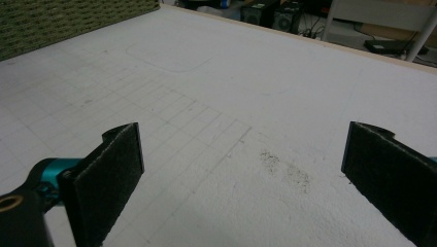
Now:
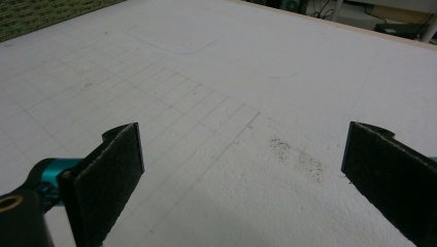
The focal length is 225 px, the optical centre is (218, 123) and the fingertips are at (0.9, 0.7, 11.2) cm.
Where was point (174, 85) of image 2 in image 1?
[170, 102]
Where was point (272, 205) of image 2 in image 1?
[262, 215]
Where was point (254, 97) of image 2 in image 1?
[245, 113]
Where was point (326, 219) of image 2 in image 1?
[312, 228]
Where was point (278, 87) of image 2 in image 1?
[269, 104]
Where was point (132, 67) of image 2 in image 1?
[130, 84]
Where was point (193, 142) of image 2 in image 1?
[188, 156]
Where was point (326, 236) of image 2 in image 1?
[312, 243]
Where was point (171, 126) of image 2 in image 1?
[167, 140]
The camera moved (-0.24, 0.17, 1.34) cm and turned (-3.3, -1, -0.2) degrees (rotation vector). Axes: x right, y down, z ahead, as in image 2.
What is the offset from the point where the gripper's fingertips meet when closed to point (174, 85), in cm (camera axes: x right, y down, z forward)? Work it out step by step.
Same point in image 1: (170, 102)
Lens distortion: small
Without the rotation = (170, 102) rotated by (3.3, 1, 0.2) degrees = (174, 89)
Shift in y = 89 - 85 = 4 px, too small to triangulate
Depth: about 25.7 cm
Right of the camera = (x - centre x) * depth / focal length = (174 - 218) * 25.7 / 225 = -5.0 cm
Down from the camera = (y - centre y) * depth / focal length = (85 - 123) * 25.7 / 225 = -4.3 cm
From the fingertips = (right, down, depth) - fingertips = (-5.0, -4.3, 25.7) - (0.9, 0.7, 11.2) = (-5.9, -5.0, 14.5) cm
Between the fingers? no
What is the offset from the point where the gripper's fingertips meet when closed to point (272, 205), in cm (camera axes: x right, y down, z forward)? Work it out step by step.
Same point in image 1: (262, 215)
Lens distortion: small
Without the rotation = (262, 215) rotated by (3.3, 1, 0.2) degrees = (265, 201)
Shift in x = 265 - 272 = -7 px, too small to triangulate
Depth: about 15.7 cm
Right of the camera = (x - centre x) * depth / focal length = (272 - 218) * 15.7 / 225 = 3.8 cm
Down from the camera = (y - centre y) * depth / focal length = (205 - 123) * 15.7 / 225 = 5.7 cm
From the fingertips = (right, down, depth) - fingertips = (3.8, 5.7, 15.7) - (0.9, 0.7, 11.2) = (2.9, 5.0, 4.5) cm
Between the fingers? no
